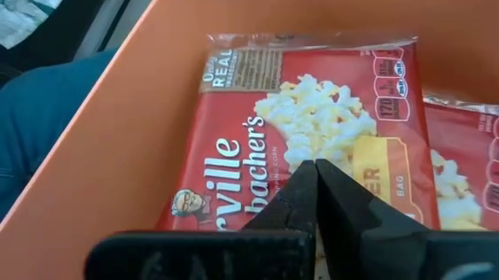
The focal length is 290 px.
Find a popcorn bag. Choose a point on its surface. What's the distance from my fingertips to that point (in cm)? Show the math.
Where the fingertips would meet: pixel (312, 170), depth: about 10.9 cm
Popcorn bag: pixel (304, 99), depth: about 12.5 cm
Forward = object depth - fingertip depth = 12.5 - 10.9 = 1.6 cm
Right of the fingertips: about -0.2 cm
Down from the fingertips: about -2.8 cm
Straight-line distance = sqrt(forward^2 + right^2 + down^2) = sqrt(1.6^2 + (-0.2)^2 + (-2.8)^2) = 3.2 cm
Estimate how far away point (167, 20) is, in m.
0.129
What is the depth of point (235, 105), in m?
0.132
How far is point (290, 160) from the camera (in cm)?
11.9
